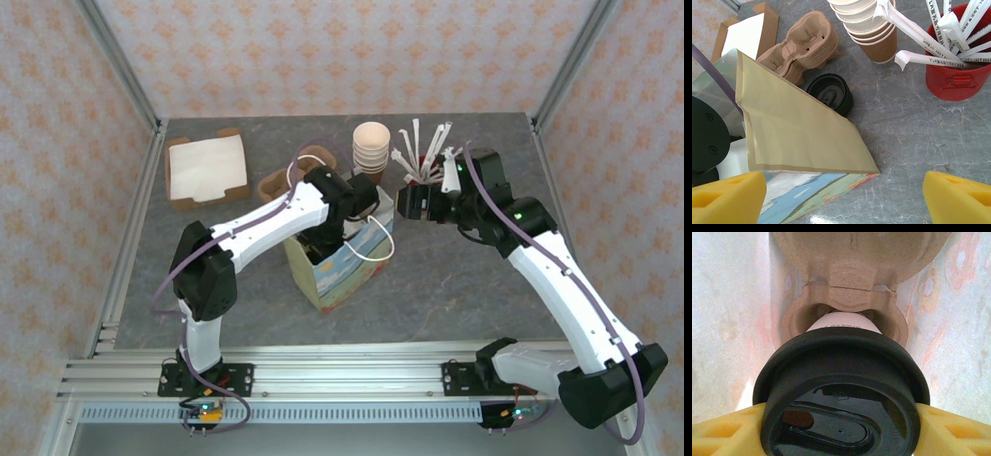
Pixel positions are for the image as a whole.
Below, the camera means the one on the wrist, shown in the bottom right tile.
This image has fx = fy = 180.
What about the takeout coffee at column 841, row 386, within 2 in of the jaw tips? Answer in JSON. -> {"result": true}
